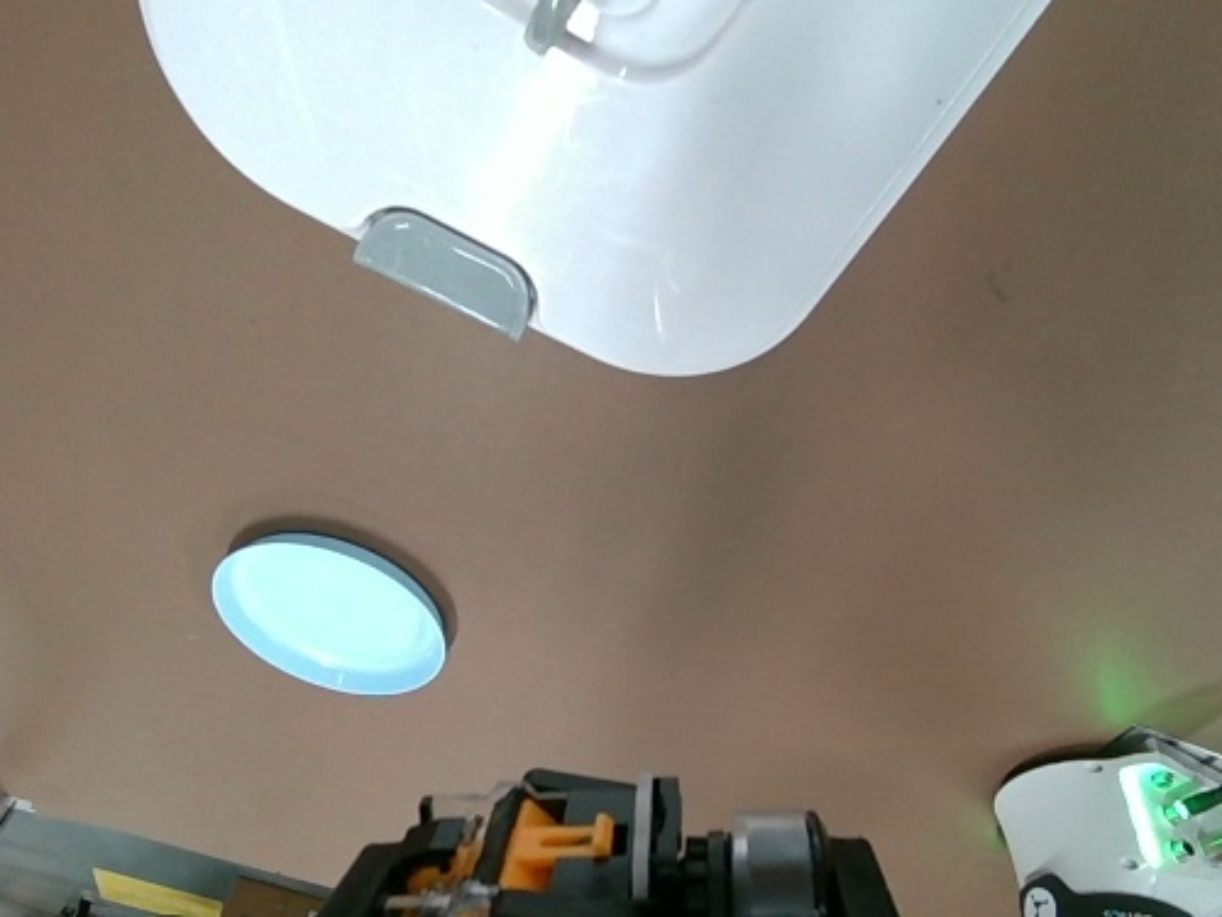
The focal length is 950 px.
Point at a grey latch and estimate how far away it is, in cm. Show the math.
Position in the image: (409, 248)
Endpoints: (369, 228), (531, 308)
Apparent size = sqrt((531 - 369)^2 + (308 - 228)^2) = 181 px
True size: about 6.1 cm
Depth = focal length * true size / apparent size = 950 * 6.1 / 181 = 32.0 cm
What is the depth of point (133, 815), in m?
1.087
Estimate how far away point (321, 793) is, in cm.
98.3
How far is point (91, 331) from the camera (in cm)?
57.7
